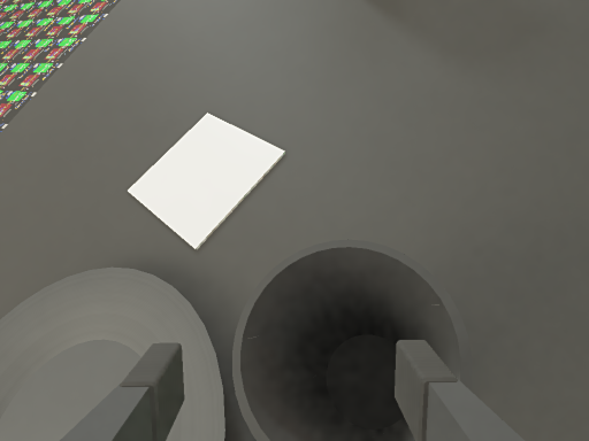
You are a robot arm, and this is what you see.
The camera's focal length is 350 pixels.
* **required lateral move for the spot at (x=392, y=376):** right
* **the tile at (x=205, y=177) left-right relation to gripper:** left
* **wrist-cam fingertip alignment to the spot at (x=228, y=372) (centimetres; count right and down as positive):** -3.7, +6.9
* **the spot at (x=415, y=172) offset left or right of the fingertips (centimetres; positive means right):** +9.0
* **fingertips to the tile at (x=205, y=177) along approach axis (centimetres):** 21.7
